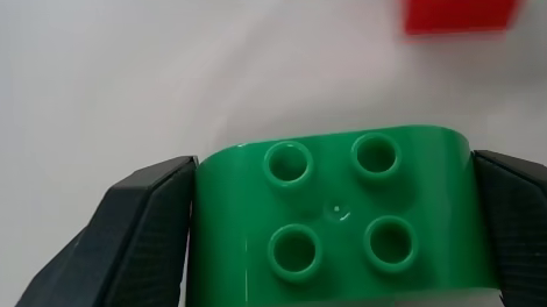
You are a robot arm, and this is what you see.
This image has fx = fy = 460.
At its longest, the small green block @ <318, 221> measures roughly 54 mm.
The small green block @ <318, 221> is roughly 29 mm across.
